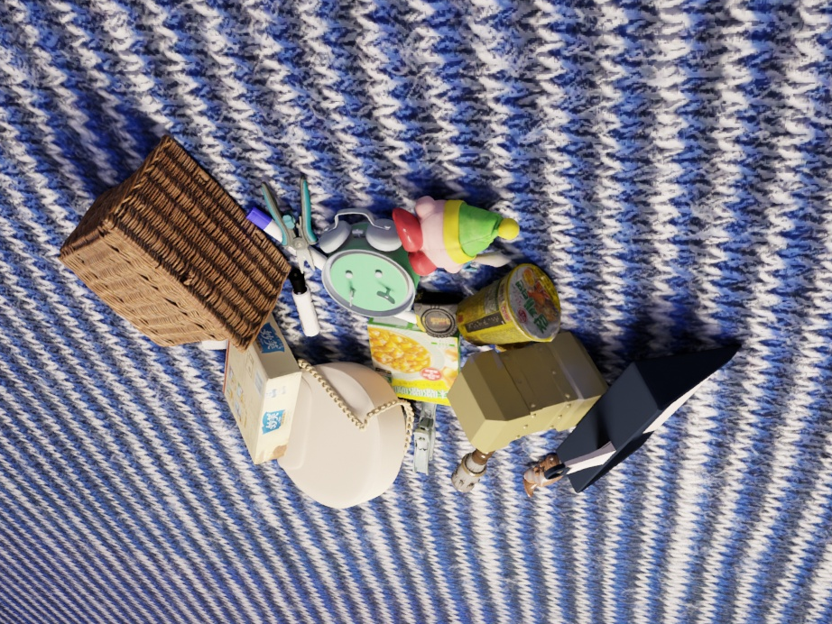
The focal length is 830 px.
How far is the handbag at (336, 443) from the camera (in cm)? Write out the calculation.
Edge pixels: (344, 362), (344, 508)
Real size ≈ 22.0 cm
Size in the image = 508 - 362 = 146 px
Distance = focal length · real size / size in the image = 830 · 22.0 / 146 = 125.1 cm
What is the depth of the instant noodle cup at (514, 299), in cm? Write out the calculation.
Edge pixels: (456, 311), (560, 311)
Real size ≈ 13.3 cm
Size in the image = 560 - 456 = 104 px
Distance = focal length · real size / size in the image = 830 · 13.3 / 104 = 106.1 cm
